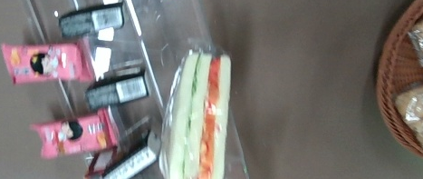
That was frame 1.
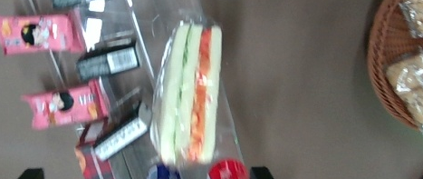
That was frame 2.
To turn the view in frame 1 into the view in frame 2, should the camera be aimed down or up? Down.
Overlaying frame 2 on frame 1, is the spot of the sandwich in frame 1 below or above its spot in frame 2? Below.
